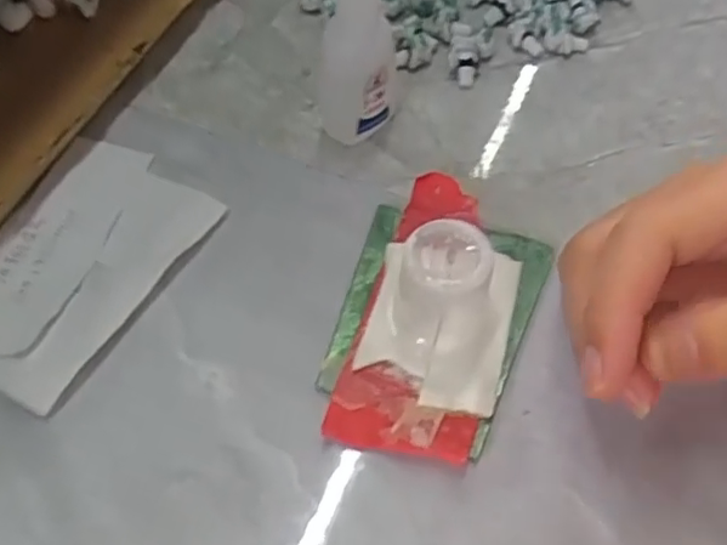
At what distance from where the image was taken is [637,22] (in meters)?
0.324

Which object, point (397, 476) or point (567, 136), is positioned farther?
point (567, 136)

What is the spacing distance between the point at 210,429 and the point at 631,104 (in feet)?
0.730

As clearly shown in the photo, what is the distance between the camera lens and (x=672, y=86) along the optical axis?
11.78 inches

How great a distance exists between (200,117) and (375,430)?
0.159 meters

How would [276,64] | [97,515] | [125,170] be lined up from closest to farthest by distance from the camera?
[97,515] < [125,170] < [276,64]

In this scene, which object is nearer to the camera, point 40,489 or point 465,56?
point 40,489

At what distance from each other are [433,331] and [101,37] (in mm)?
200

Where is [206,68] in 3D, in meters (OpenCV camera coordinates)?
(-0.071, -0.092, 0.306)

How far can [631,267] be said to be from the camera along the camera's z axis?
172 mm

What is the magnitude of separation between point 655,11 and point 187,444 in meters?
0.293

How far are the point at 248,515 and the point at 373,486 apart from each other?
38 mm

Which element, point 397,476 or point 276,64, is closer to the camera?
point 397,476

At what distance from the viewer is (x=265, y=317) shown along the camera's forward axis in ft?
0.779

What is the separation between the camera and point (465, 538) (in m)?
0.199

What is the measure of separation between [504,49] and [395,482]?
20.5 centimetres

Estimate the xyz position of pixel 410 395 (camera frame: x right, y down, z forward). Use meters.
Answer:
(0.015, 0.040, 0.219)

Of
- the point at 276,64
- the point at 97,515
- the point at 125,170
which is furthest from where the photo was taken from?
the point at 276,64

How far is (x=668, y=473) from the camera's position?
0.685ft

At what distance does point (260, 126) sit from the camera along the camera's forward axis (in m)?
0.291

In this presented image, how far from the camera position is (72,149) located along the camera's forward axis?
27.7 centimetres

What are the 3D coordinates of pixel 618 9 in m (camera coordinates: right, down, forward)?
(0.126, -0.130, 0.326)

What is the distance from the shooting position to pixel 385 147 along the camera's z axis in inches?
11.05
